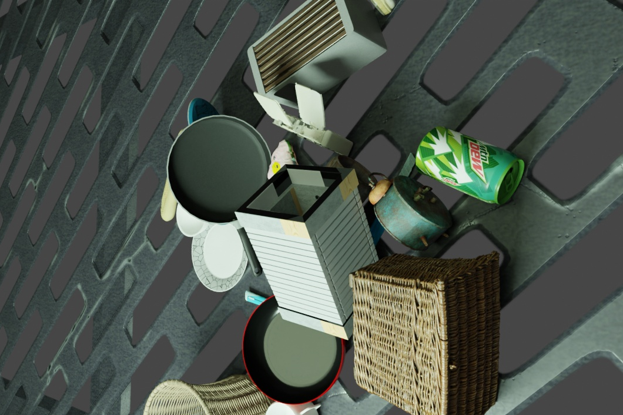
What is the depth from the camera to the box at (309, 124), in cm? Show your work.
Edges: (253, 94), (351, 142)
Real size parallel to the image plane: about 20.4 cm
Apparent size = sqrt((351 - 253)^2 + (142 - 94)^2) = 109 px
Focal length: about 540 px
Depth = focal length * real size / apparent size = 540 * 20.4 / 109 = 101.1 cm
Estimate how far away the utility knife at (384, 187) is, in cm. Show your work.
Edges: (411, 153), (373, 241)
Real size parallel to the image plane: about 17.2 cm
Apparent size = sqrt((411 - 373)^2 + (241 - 153)^2) = 96 px
Depth = focal length * real size / apparent size = 540 * 17.2 / 96 = 96.8 cm
